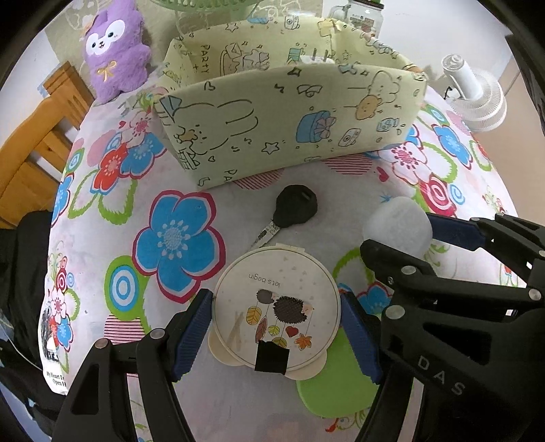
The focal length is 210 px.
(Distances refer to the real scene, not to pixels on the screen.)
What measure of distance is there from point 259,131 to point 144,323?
166 millimetres

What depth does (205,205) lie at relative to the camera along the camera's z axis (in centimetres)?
16.4

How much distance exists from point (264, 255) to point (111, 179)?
0.671ft

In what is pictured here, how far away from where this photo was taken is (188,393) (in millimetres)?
117

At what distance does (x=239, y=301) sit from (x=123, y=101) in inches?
15.26

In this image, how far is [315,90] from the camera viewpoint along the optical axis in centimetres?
9.7

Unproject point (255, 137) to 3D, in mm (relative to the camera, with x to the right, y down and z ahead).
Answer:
(-12, -65, 124)

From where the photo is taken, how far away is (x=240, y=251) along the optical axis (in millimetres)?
152

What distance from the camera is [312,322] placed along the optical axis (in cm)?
10.8

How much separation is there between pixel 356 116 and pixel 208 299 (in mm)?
154

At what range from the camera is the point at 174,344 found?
2.65 inches

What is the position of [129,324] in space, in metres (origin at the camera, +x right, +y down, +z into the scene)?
(-0.121, 0.073, 0.132)

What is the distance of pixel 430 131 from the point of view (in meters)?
0.201

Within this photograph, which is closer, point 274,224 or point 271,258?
point 271,258

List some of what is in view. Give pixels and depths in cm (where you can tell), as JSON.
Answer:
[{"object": "wooden chair", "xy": [37, 143]}, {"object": "purple plush toy", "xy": [114, 48]}, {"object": "black-headed key", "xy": [295, 209], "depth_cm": 15.6}, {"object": "pale green cartoon-print fabric box", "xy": [290, 126], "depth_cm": 12.2}, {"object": "white fan", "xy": [477, 99]}]

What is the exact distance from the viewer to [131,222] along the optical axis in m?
0.160

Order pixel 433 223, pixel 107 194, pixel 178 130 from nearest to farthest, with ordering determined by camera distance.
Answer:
pixel 178 130 < pixel 433 223 < pixel 107 194

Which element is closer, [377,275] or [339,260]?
[377,275]
